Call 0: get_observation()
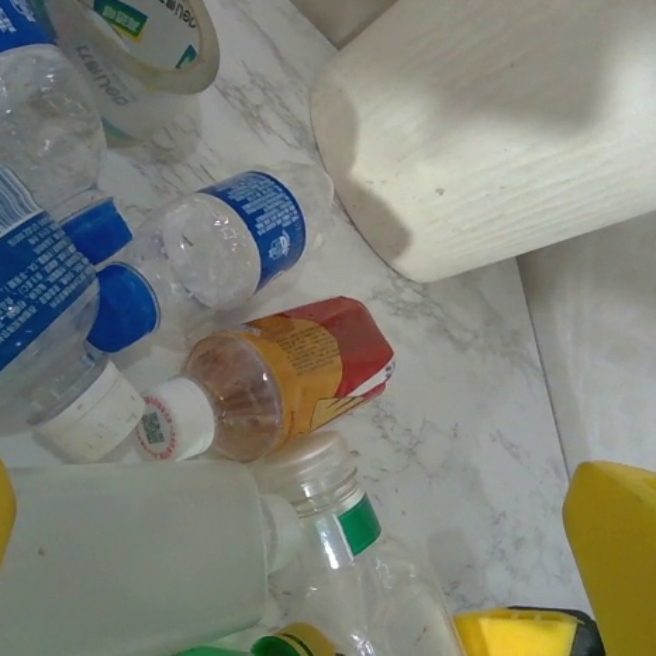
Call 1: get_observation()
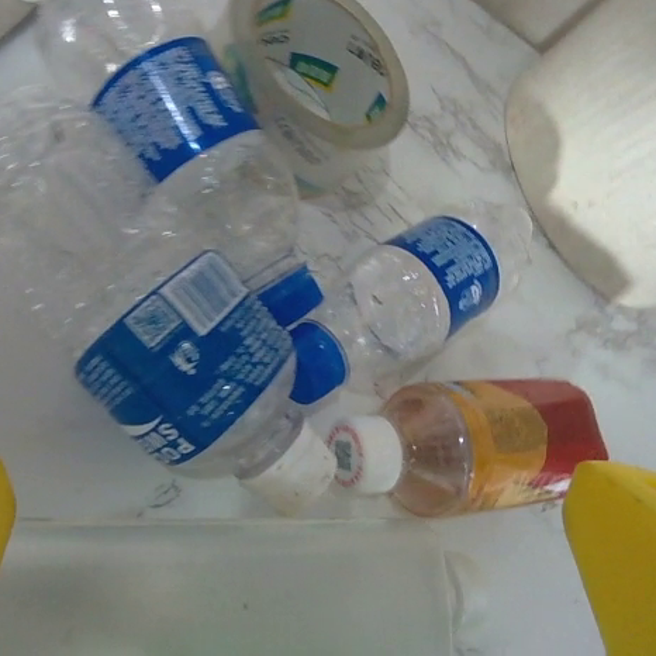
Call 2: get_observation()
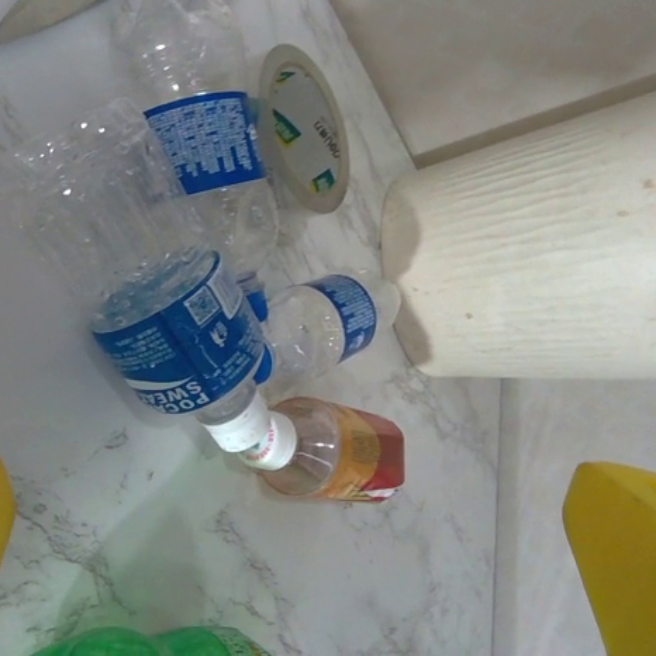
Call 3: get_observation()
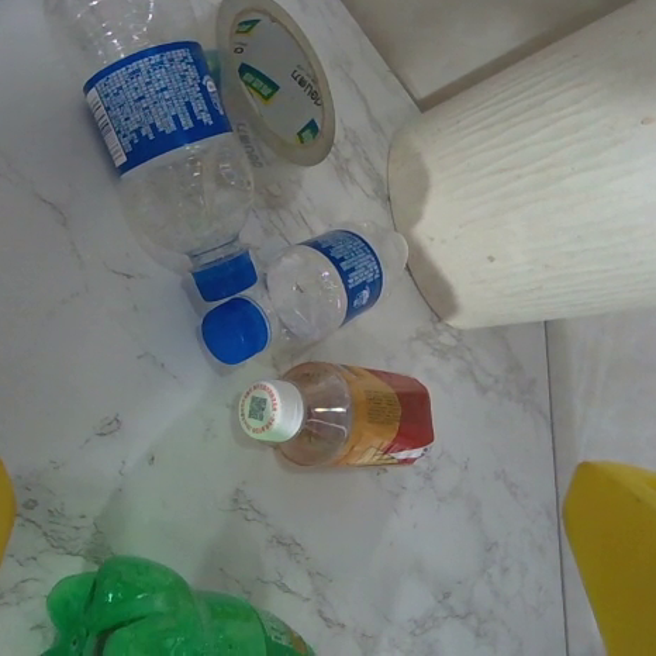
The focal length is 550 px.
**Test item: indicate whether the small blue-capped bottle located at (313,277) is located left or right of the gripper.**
Pretty sure it's right.

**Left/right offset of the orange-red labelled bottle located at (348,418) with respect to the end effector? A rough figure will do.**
Maybe 30 mm right.

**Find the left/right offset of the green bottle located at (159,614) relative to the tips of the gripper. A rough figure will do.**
About 43 mm left, I think.

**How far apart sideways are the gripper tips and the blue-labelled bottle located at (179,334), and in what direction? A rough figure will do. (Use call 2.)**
Something like 43 mm left.

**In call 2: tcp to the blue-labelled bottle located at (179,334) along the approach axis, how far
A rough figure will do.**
Looks like 113 mm.

